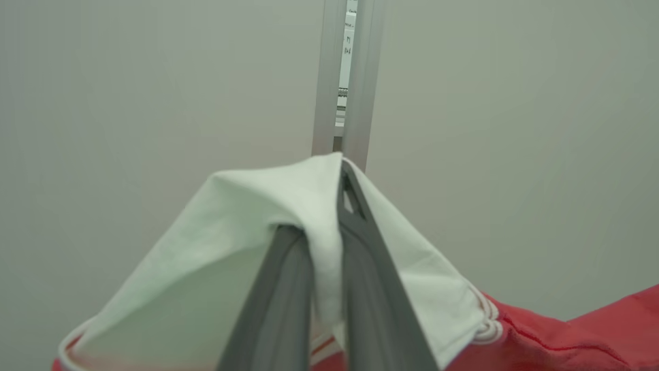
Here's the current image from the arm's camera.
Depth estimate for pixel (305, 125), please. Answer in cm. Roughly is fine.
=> 44 centimeters
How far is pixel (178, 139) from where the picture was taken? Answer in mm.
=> 396 millimeters
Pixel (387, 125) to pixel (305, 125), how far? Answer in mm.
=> 122 millimeters
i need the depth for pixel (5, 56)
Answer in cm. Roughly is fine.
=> 32 centimeters
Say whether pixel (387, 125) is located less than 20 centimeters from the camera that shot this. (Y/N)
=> N
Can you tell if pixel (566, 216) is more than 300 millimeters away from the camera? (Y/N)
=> Y
